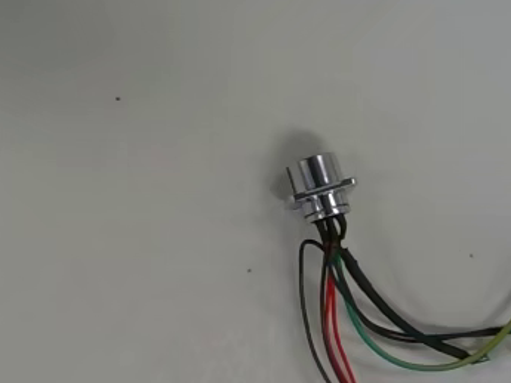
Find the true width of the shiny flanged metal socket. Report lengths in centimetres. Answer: 3.2 centimetres
